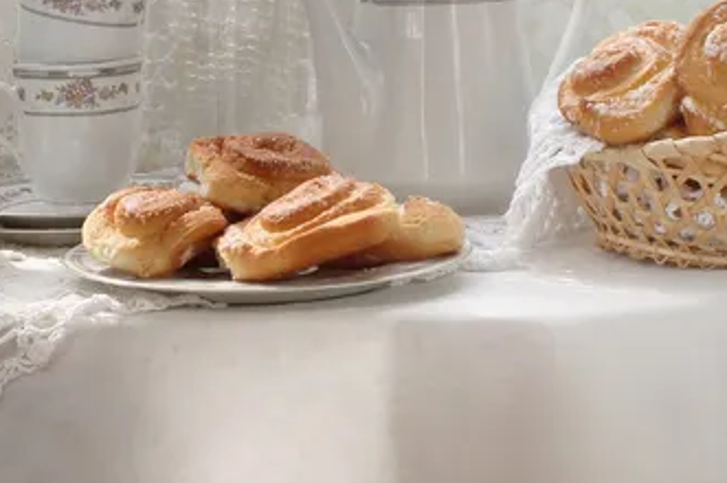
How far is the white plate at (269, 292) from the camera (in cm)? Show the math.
Edge pixels: (63, 261), (461, 264)
True span ~ 23.9 cm
Span in pixels = sqrt((461 - 63)**2 + (264 - 261)**2) = 398 px
Focal length ~ 1690 px
Distance from the camera = focal length * true span / span in pixels = 1690 * 23.9 / 398 = 101.5 cm
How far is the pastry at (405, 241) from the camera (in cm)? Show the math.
Edge pixels: (339, 262), (462, 248)
True span ~ 7.8 cm
Span in pixels = sqrt((462 - 339)**2 + (262 - 248)**2) = 124 px
Distance from the camera = focal length * true span / span in pixels = 1690 * 7.8 / 124 = 106.3 cm
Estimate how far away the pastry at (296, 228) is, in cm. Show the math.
Edge pixels: (218, 260), (392, 195)
True span ~ 11.1 cm
Span in pixels = sqrt((392 - 218)**2 + (260 - 195)**2) = 186 px
Distance from the camera = focal length * true span / span in pixels = 1690 * 11.1 / 186 = 100.9 cm
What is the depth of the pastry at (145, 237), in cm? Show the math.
Edge pixels: (81, 225), (228, 225)
True span ~ 9.0 cm
Span in pixels = 228 - 81 = 147 px
Distance from the camera = focal length * true span / span in pixels = 1690 * 9.0 / 147 = 103.5 cm
